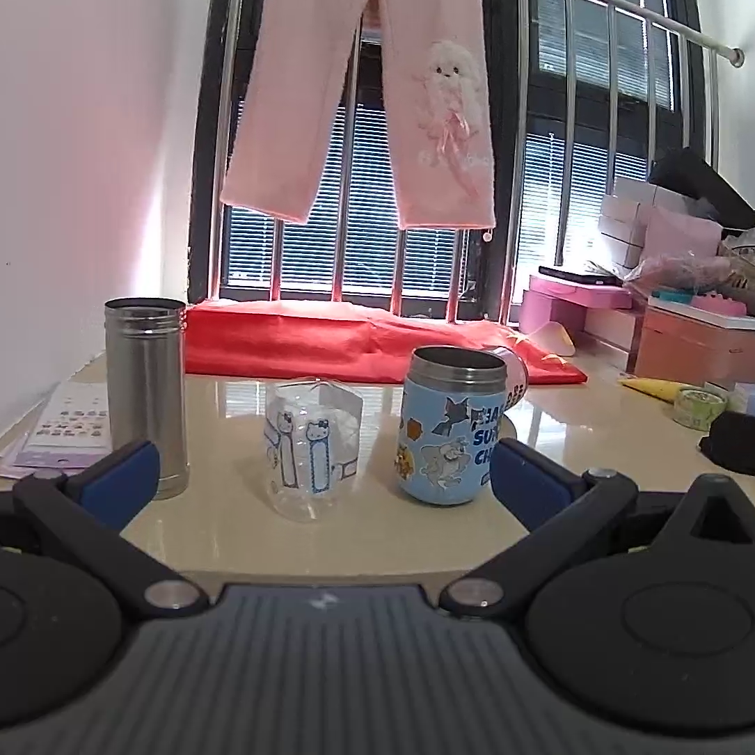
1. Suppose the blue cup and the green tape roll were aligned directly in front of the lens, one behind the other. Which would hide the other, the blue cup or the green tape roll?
The blue cup
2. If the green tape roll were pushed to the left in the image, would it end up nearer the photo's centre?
Yes
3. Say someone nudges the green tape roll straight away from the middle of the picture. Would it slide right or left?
Right
